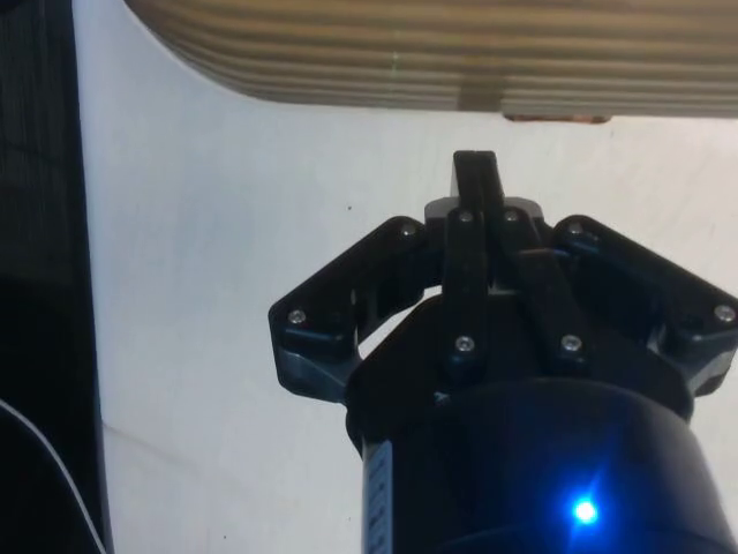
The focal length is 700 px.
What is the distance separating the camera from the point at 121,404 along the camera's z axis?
60.4 centimetres

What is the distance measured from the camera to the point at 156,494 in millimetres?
671

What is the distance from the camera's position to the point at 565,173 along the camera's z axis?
0.45 metres

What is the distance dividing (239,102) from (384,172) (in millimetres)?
102

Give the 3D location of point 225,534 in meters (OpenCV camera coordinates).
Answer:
(-0.144, 0.243, 0.699)

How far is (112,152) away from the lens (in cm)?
47.1

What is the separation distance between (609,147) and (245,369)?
0.32 meters

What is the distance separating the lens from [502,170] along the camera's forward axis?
453 mm

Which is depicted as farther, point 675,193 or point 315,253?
point 315,253

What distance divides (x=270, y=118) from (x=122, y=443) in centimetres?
34.7

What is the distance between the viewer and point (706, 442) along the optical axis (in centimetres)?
57.7

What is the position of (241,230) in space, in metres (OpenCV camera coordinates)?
(-0.091, -0.042, 0.494)

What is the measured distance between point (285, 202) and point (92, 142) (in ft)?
0.43

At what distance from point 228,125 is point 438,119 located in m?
0.13

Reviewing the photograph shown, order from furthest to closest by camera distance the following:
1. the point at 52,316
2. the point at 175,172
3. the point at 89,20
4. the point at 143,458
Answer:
the point at 143,458 > the point at 52,316 > the point at 175,172 > the point at 89,20

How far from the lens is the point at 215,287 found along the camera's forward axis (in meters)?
0.53

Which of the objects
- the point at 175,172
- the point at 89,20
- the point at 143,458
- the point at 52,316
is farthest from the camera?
the point at 143,458

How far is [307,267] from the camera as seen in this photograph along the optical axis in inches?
20.01

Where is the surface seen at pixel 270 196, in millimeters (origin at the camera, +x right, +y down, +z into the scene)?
(-69, -63, 478)

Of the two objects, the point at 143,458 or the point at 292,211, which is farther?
the point at 143,458

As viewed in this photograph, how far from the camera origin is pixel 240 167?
1.534 feet

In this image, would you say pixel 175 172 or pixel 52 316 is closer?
pixel 175 172
